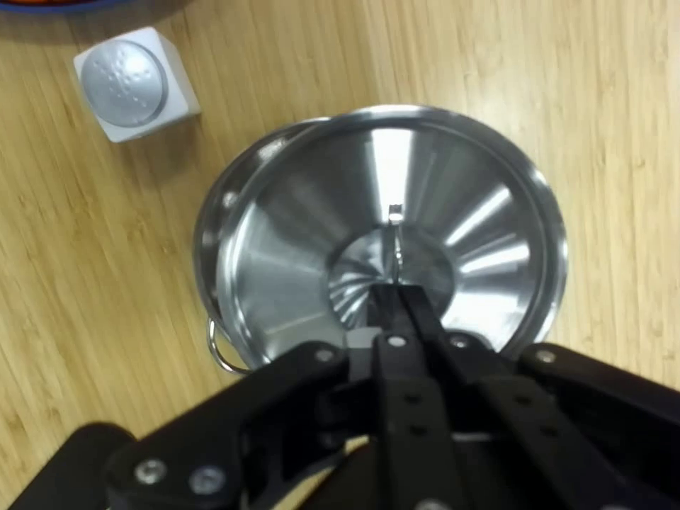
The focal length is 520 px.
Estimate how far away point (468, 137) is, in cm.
16.4
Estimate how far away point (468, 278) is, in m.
0.178
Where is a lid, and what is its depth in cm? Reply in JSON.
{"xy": [294, 282], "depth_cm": 18.1}
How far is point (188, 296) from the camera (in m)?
0.289
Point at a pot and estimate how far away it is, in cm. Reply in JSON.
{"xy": [207, 248], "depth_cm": 22.3}
